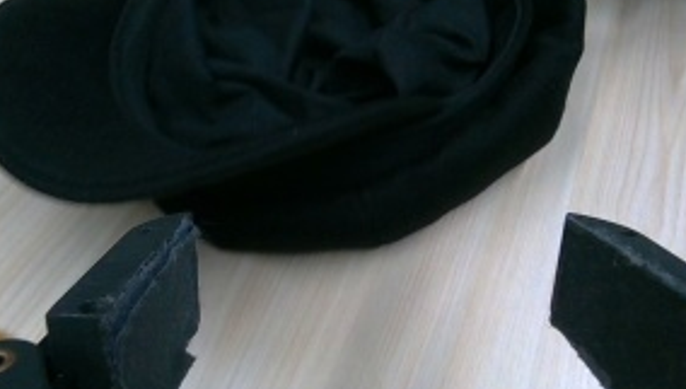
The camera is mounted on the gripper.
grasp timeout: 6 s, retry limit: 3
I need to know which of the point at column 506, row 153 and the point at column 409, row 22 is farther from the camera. the point at column 409, row 22
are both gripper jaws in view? Yes, both are visible.
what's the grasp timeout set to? The grasp timeout is set to 6 s.
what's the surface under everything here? It's a pale, light-coloured wood-look surface.
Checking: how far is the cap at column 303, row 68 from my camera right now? 272mm
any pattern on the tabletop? It has fine, streaky wood grain lines.
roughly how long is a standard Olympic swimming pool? 50 metres
